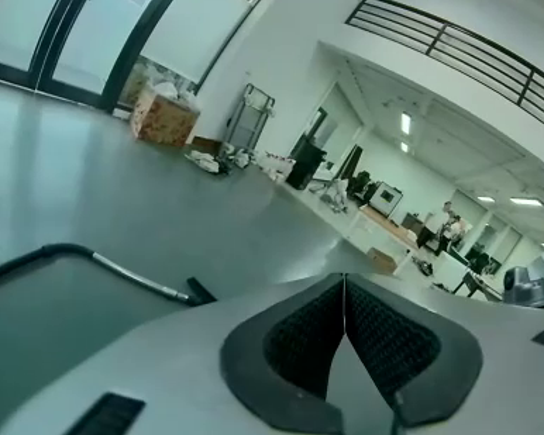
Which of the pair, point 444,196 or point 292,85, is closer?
point 292,85

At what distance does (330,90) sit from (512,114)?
11.150 feet

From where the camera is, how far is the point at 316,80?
3.33m

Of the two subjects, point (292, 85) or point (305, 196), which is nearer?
point (292, 85)

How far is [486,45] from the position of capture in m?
1.31

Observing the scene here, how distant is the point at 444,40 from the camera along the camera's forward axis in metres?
1.66

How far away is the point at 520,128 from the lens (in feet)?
4.11

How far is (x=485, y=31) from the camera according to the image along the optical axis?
1254mm

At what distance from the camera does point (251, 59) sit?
2.35 m

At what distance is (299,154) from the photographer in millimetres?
4572

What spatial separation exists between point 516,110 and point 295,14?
3237 millimetres

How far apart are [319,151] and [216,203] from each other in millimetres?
3135

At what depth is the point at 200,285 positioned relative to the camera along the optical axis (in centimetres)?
113.3

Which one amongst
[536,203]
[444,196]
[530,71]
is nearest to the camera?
[530,71]

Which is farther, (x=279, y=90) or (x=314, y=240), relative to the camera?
(x=279, y=90)

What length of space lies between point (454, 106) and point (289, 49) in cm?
247.0

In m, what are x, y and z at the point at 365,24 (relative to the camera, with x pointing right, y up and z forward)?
(1.277, 3.020, 2.258)

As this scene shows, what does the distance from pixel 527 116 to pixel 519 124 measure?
0.617ft

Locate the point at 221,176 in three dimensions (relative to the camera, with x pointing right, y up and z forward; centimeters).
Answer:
(-58.1, 45.1, 249.5)

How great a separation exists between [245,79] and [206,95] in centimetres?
56.2

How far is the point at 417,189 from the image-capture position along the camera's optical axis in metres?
5.95

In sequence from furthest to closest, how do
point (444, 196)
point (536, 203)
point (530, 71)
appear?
point (444, 196), point (536, 203), point (530, 71)

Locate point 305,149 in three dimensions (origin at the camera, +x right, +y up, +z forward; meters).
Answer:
(0.683, 1.472, 4.495)
